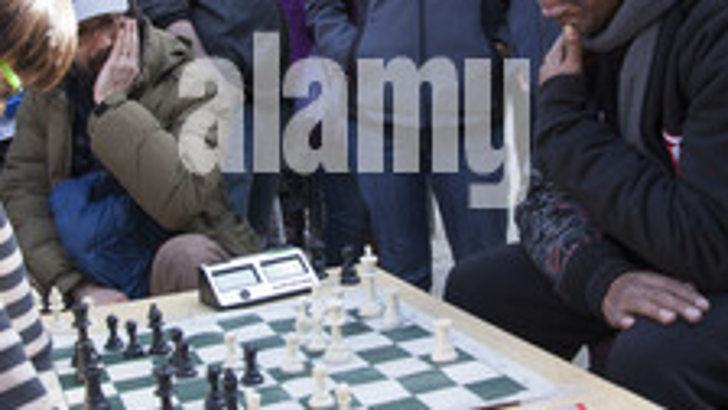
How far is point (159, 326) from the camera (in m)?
2.07
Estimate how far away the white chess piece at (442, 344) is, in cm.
189.7
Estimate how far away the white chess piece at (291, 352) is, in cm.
192.3
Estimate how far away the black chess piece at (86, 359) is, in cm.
193.3
